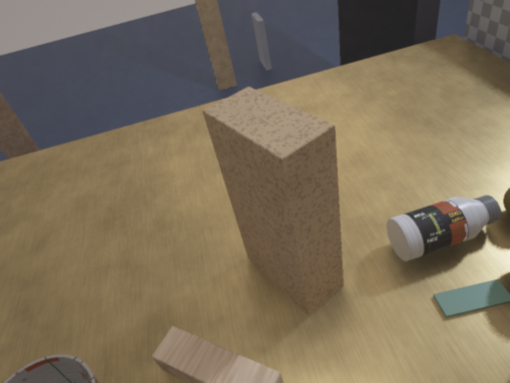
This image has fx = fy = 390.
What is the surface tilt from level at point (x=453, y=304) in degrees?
0°
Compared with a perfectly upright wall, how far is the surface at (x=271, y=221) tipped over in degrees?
0°
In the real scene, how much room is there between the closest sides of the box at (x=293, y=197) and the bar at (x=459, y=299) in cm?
8.5 centimetres
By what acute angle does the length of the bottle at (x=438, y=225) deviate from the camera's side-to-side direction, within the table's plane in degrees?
15°
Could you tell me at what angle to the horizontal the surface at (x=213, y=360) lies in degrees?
0°
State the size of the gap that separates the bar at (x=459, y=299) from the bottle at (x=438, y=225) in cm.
3.9 centimetres
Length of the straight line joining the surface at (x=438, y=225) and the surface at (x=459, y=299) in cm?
7.1 centimetres
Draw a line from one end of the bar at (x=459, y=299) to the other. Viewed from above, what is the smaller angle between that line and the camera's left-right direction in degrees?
9°
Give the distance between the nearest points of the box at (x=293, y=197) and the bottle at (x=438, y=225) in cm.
6.9 centimetres
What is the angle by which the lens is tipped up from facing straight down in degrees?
49°
